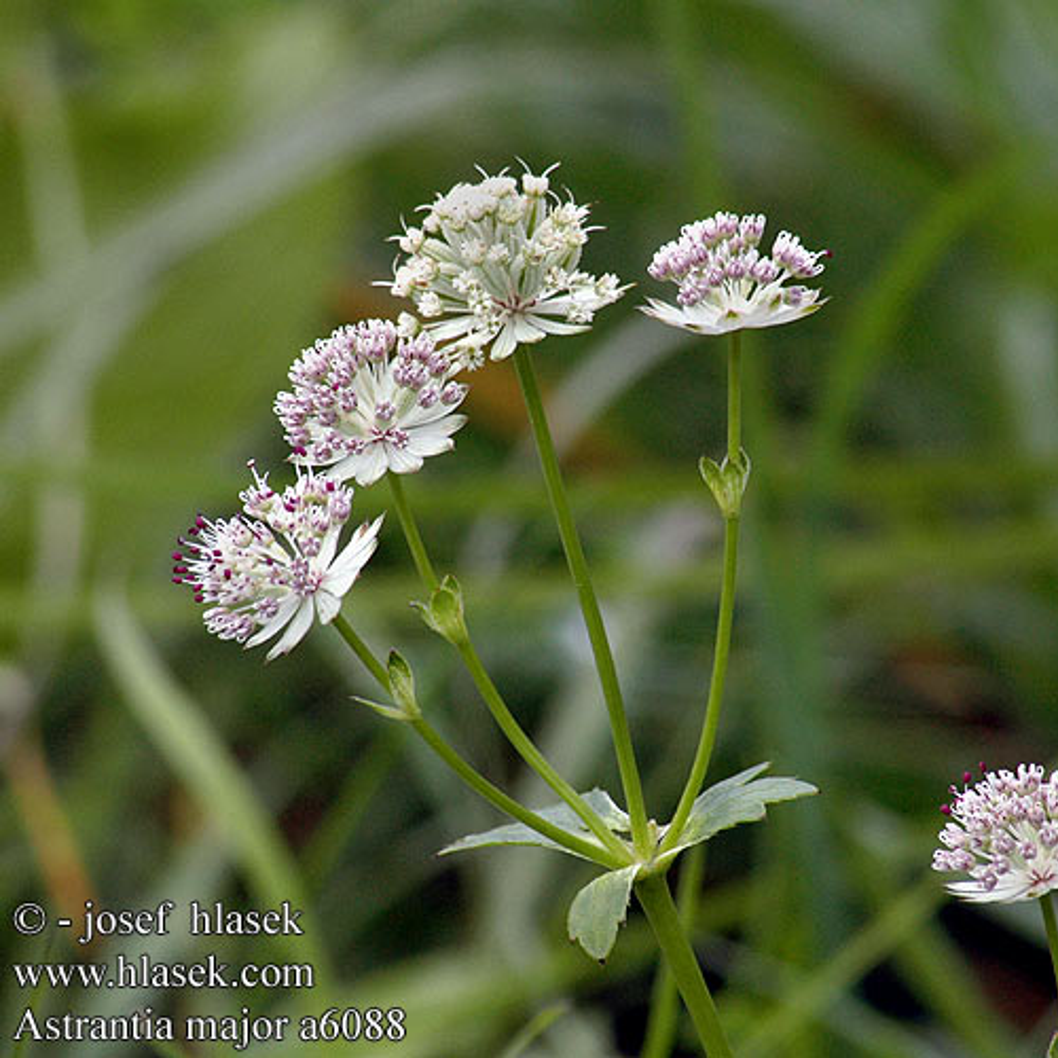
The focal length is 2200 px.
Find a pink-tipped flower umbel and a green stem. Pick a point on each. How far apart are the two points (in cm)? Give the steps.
Pink-tipped flower umbel: at (500, 267), depth ≈ 28.3 cm
Green stem: at (724, 618), depth ≈ 26.6 cm
Offset across the image ≈ 5.3 cm
Depth offset = 28.3 - 26.6 = 1.7 cm
Distance = sqrt(offset across the image^2 + depth offset^2) = sqrt(5.3^2 + 1.7^2) = 5.6 cm
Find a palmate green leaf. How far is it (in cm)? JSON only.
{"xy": [551, 817], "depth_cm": 29.2}
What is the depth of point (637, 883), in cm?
27.3
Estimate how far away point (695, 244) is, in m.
0.29
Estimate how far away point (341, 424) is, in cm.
27.6
